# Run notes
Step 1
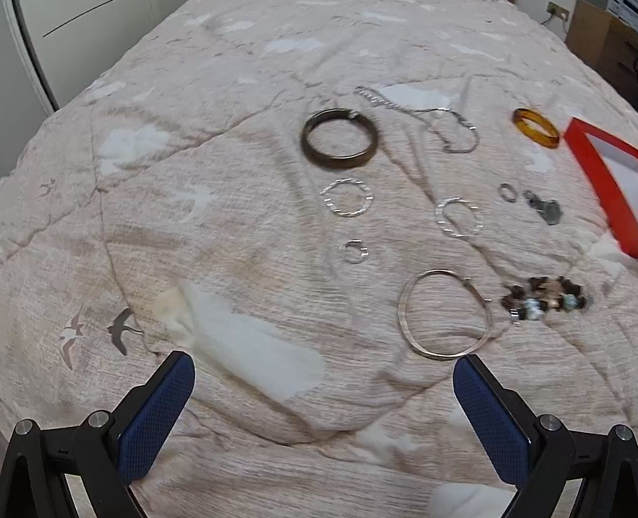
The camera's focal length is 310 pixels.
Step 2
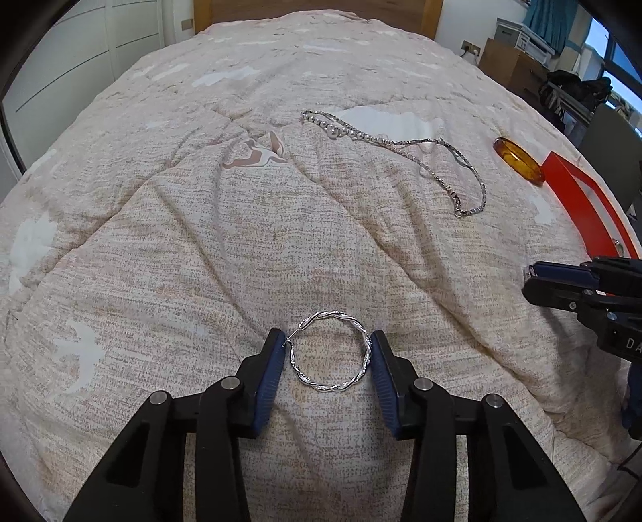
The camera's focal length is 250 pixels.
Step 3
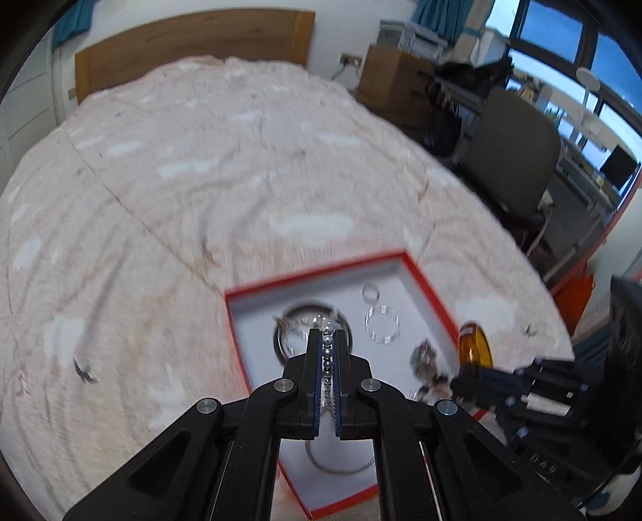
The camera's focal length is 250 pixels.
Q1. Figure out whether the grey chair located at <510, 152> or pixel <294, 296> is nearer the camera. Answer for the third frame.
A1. pixel <294, 296>

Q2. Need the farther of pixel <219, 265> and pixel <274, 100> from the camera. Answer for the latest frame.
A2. pixel <274, 100>

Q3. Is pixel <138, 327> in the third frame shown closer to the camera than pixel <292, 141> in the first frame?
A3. yes

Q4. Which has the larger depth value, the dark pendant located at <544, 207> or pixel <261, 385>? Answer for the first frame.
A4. the dark pendant located at <544, 207>

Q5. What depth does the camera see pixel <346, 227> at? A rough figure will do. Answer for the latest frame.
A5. 13 in

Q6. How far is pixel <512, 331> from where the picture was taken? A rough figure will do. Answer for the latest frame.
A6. 10 in

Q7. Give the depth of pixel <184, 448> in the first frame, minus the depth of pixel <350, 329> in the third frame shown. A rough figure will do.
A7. -4 in

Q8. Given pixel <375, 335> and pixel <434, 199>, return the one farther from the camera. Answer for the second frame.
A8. pixel <434, 199>

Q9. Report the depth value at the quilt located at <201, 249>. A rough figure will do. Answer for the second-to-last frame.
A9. 4 in

